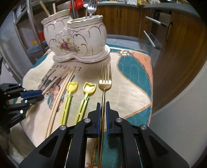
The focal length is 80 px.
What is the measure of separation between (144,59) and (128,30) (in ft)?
4.734

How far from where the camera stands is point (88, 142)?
100 mm

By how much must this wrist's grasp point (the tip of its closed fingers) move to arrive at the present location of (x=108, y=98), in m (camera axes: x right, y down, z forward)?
(0.007, -0.012, 0.015)

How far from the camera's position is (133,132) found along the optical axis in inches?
2.54

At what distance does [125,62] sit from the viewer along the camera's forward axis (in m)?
0.201

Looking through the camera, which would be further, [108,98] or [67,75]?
[67,75]

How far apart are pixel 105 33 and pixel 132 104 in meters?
0.158

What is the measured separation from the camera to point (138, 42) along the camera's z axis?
133.8cm

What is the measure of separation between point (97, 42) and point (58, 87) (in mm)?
135

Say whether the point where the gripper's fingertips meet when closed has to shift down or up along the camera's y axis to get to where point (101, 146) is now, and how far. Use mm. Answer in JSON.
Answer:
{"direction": "down", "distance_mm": 55}

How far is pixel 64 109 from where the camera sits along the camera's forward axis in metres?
0.127

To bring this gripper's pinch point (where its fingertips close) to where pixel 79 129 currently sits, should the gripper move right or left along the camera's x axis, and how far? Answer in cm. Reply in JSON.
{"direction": "left", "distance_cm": 2.4}

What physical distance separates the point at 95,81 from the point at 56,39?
142 mm

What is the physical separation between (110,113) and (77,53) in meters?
0.155

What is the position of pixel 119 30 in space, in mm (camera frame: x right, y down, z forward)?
(297, -1075, 1252)

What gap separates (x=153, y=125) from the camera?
0.840 feet

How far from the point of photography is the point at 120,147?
9.3 cm

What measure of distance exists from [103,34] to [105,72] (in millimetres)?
86

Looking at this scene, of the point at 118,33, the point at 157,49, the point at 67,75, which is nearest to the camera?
the point at 67,75

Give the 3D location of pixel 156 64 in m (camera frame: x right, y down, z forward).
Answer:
(0.433, -0.171, 0.537)

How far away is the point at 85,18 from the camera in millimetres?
146

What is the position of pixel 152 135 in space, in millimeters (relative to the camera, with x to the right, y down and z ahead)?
(44, 45, 52)

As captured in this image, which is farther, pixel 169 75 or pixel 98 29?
pixel 169 75

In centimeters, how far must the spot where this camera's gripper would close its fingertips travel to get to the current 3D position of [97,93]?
3.3

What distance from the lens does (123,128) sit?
65 millimetres

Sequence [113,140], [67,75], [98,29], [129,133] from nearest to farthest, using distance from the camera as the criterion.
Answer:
[129,133] < [113,140] < [98,29] < [67,75]

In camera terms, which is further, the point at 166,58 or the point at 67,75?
the point at 166,58
